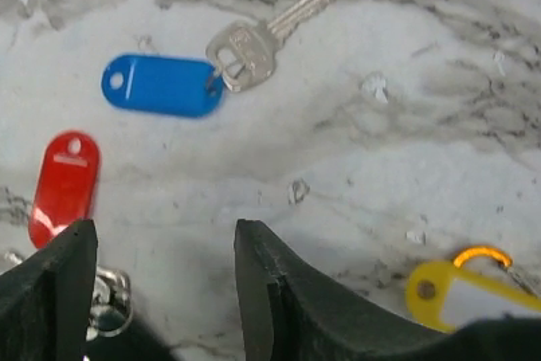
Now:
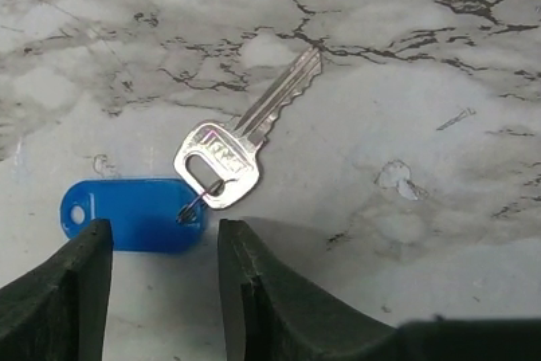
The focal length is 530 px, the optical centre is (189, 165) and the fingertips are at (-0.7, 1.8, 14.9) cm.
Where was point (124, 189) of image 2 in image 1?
[160, 65]
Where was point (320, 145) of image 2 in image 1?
[322, 53]
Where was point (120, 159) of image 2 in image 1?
[162, 41]
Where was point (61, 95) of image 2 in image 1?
out of view
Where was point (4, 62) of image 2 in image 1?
out of view
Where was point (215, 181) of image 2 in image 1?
[237, 68]
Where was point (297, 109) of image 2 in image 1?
[310, 25]
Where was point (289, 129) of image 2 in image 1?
[301, 38]
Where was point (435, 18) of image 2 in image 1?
out of view
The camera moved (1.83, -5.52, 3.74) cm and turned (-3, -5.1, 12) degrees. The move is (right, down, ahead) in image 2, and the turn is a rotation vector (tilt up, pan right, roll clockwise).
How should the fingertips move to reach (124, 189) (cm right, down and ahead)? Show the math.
Match in image 1: (160, 65)
Lens distortion: small
Without the rotation = (160, 65) rotated by (3, 5.1, -12) degrees = (184, 40)
Disparity in y = 40 - 189 = -149 px
Pixels from centre = 40 - 165 = -125 px
Depth = (focal length * move down - pixels from centre * move ahead) / disparity = (530 * (-5.52) - (-125) * 3.74) / (-149) = (-2925.6 - (-467.5)) / (-149) = -2458.1 / (-149) = 16.5 cm
Right of the camera = (x - centre x) * depth / focal length = (124 - 189) * 16.5 / 530 = -2.0 cm
Down from the camera = (y - centre y) * depth / focal length = (189 - 165) * 16.5 / 530 = 0.7 cm
Offset = (right, down, depth) - fingertips = (-2.0, 0.7, 16.5) - (-0.7, 1.8, 14.9) = (-1.3, -1.1, 1.6) cm
Is that point where the fingertips would close? no
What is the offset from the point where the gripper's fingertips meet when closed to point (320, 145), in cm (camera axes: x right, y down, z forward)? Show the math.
Match in image 1: (322, 53)
Lens distortion: small
Without the rotation = (322, 53) rotated by (3, 5.1, -12) degrees = (345, -11)
Disparity in y = -11 - 145 = -156 px
Pixels from centre = -11 - 165 = -176 px
Depth = (focal length * move down - pixels from centre * move ahead) / disparity = (530 * (-5.52) - (-176) * 3.74) / (-156) = (-2925.6 - (-658.24)) / (-156) = -2267.36 / (-156) = 14.5 cm
Right of the camera = (x - centre x) * depth / focal length = (320 - 189) * 14.5 / 530 = 3.6 cm
Down from the camera = (y - centre y) * depth / focal length = (145 - 165) * 14.5 / 530 = -0.5 cm
Offset = (right, down, depth) - fingertips = (3.6, -0.5, 14.5) - (-0.7, 1.8, 14.9) = (4.3, -2.3, -0.4) cm
Is that point where the fingertips would close? no
